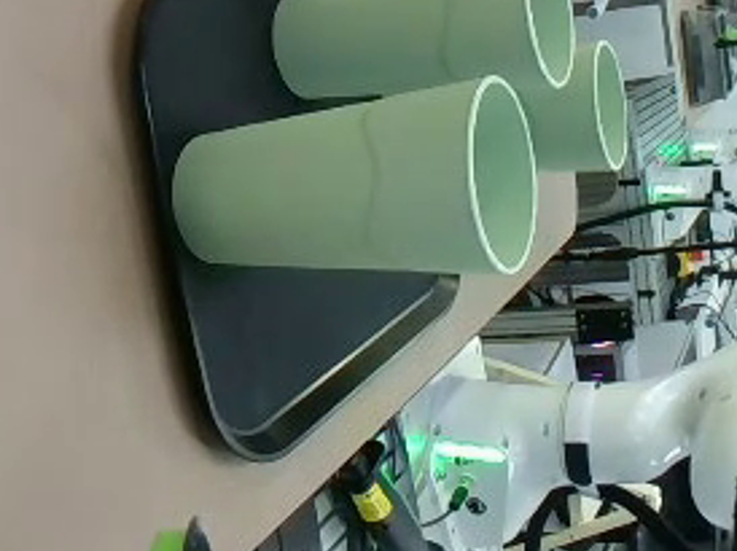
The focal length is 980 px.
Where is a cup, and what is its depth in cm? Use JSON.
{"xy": [485, 9], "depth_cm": 47.7}
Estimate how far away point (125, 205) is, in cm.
42.2
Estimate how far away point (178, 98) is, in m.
0.459
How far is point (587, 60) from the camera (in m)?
0.550
